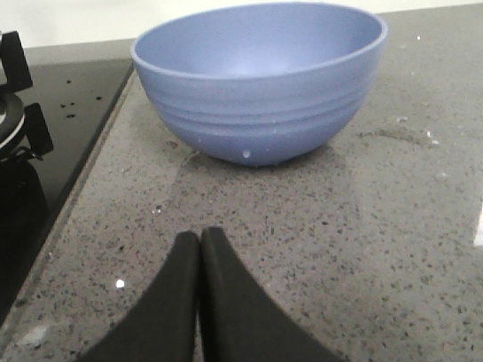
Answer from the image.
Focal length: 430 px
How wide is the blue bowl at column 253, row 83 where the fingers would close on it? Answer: ~120 millimeters
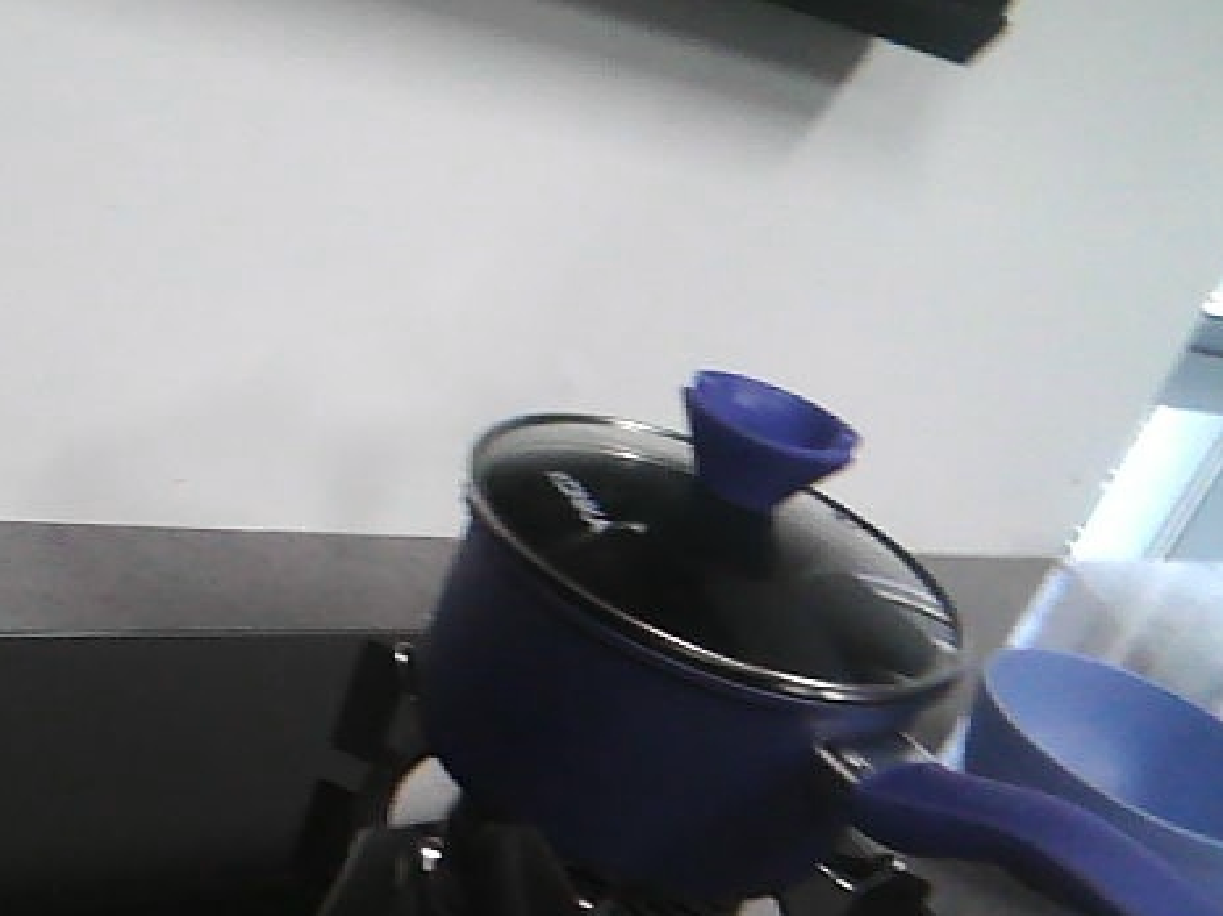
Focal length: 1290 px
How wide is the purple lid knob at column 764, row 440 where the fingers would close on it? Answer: ~44 millimeters
